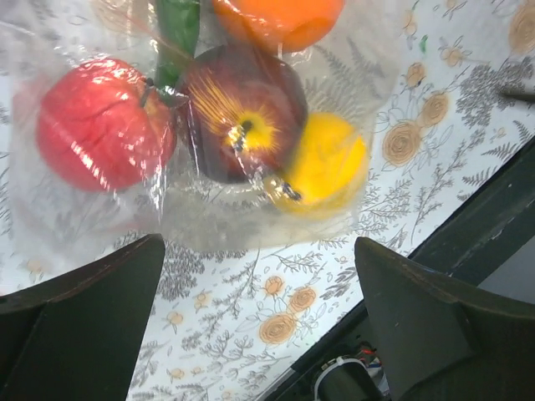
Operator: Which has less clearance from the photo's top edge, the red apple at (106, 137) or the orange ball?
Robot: The orange ball
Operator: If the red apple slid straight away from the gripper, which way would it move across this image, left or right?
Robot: Left
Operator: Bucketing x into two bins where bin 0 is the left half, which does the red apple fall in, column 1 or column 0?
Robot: Column 0
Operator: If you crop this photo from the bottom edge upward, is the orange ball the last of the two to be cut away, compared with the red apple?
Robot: Yes
